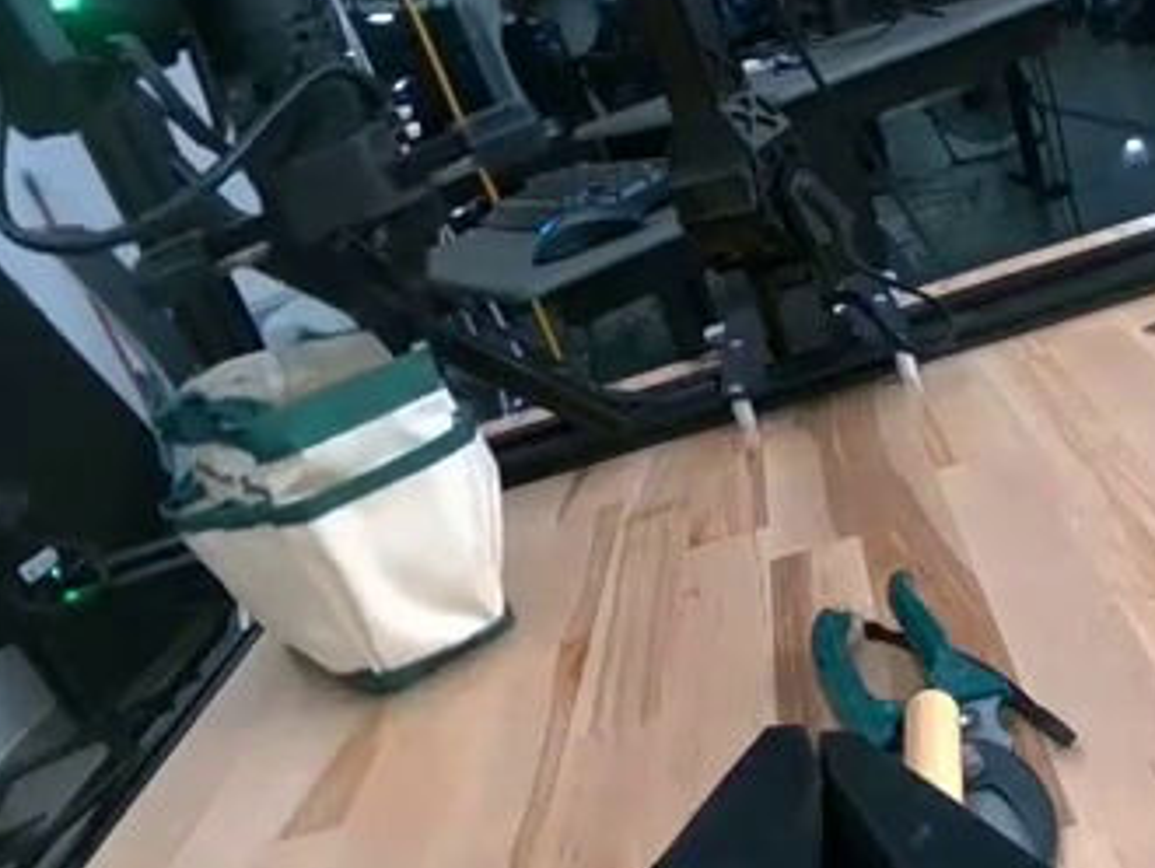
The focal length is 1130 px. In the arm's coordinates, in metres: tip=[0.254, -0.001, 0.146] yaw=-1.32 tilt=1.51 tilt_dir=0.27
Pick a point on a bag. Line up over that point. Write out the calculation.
Bag: at (330, 505)
Going straight down, the gripper lands: below the picture
Error right in the picture ≈ -0.209 m
Error up in the picture ≈ 0.366 m
Picture right, in the arm's axes = (cos(yaw), sin(yaw)) = (cos(-1.32), sin(-1.32)) = (0.248, -0.969)
Picture up, in the arm's axes = (-sin(yaw), cos(yaw)) = (0.969, 0.248)
Move = error right × picture right + error up × picture up = -0.209 × (0.248, -0.969) + 0.366 × (0.969, 0.248) = (0.303, 0.293) m
Goal = tip + move = (0.254, -0.001) + (0.303, 0.293) = (0.557, 0.292) m
Distance to move = √(0.303² + 0.293²) = 0.421 m
Lined up already (within 0.02 m)? 0.421 ≥ 0.02, so no
